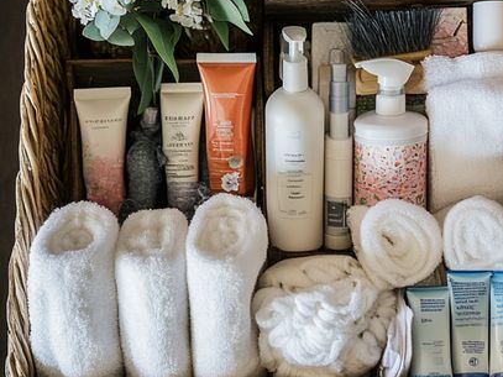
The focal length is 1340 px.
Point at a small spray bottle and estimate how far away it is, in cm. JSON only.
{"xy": [339, 156], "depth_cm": 111.3}
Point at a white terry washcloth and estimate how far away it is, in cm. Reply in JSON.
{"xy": [224, 291], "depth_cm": 104.0}
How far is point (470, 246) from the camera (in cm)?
108.9
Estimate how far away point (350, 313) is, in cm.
104.6
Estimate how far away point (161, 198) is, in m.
1.14
